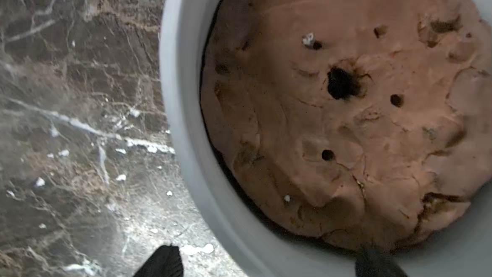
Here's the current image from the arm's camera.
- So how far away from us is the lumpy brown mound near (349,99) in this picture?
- The scene depth at the lumpy brown mound near (349,99) is 15.4 centimeters.
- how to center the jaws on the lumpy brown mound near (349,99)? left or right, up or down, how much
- In the wrist camera view, aligning the jaws with the lumpy brown mound near (349,99) takes a move of 4.4 centimeters right and 1.7 centimeters up.
